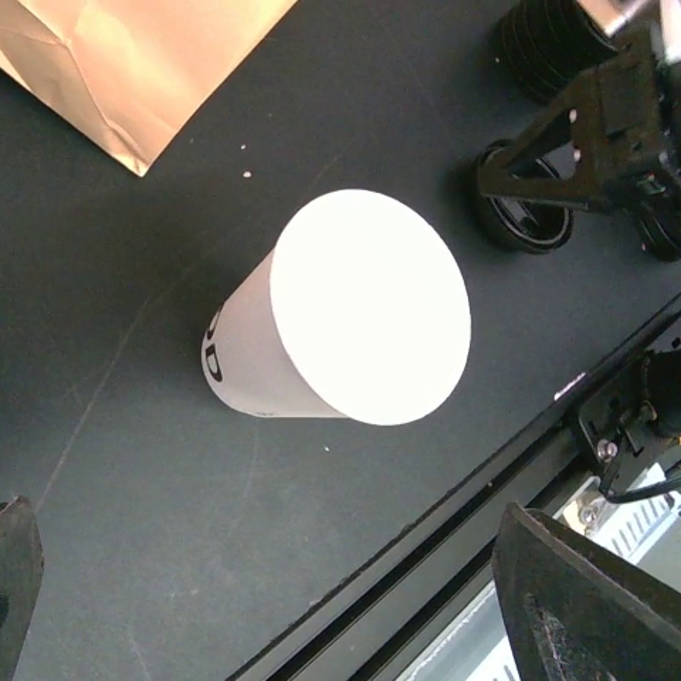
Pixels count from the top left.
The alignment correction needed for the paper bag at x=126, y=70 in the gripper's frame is 0.060 m left and 0.075 m up.
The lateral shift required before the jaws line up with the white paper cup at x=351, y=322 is 0.028 m right.
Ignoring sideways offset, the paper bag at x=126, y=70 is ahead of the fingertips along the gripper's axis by 0.181 m.
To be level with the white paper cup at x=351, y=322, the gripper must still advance 0.110 m.
